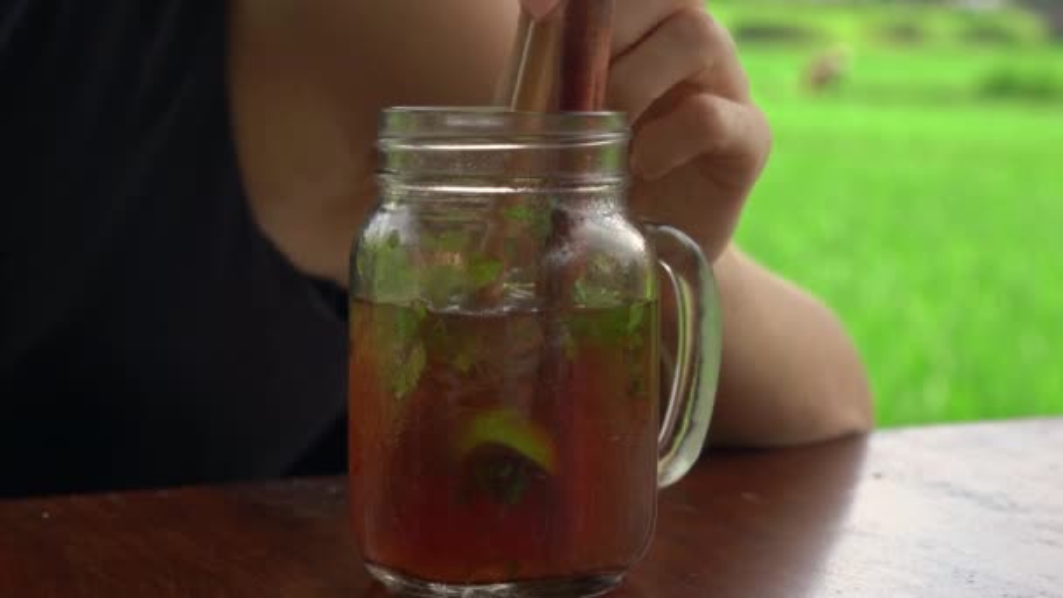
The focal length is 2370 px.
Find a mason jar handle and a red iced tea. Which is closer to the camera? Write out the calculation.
Mason jar handle: pixel (689, 352), depth ≈ 70.1 cm
Red iced tea: pixel (504, 441), depth ≈ 62.0 cm
Comparison: 62.0 < 70.1
Closer to the camera: red iced tea
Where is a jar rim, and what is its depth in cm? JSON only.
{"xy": [499, 123], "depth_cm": 63.4}
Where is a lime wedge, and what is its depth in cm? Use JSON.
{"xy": [507, 438], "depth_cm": 62.1}
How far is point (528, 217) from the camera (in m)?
0.639
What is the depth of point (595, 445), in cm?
63.6
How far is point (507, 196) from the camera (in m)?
0.639
